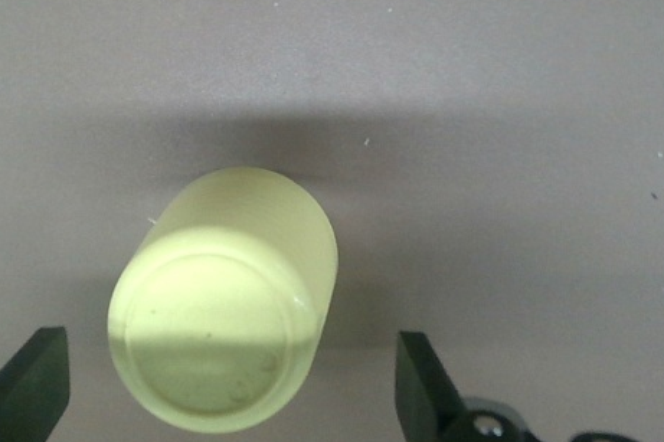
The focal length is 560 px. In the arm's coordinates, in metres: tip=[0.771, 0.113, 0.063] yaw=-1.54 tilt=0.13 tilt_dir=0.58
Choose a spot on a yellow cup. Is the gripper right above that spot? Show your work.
Yellow cup: at (221, 298)
Spot straight below the gripper: (237, 344)
Error right in the picture ≈ -0.001 m
Error up in the picture ≈ 0.020 m
Picture right, in the arm's axes = (cos(yaw), sin(yaw)) = (cos(-1.54), sin(-1.54)) = (0.031, -1.000)
Picture up, in the arm's axes = (-sin(yaw), cos(yaw)) = (1.000, 0.031)
Move = error right × picture right + error up × picture up = -0.001 × (0.031, -1.000) + 0.020 × (1.000, 0.031) = (0.020, 0.002) m
Target = tip + move = (0.771, 0.113) + (0.020, 0.002) = (0.791, 0.115) m
Length of the move = √(0.020² + 0.002²) = 0.02010 m
Lined up (within 0.02 m)? 0.02010 ≥ 0.02, so no
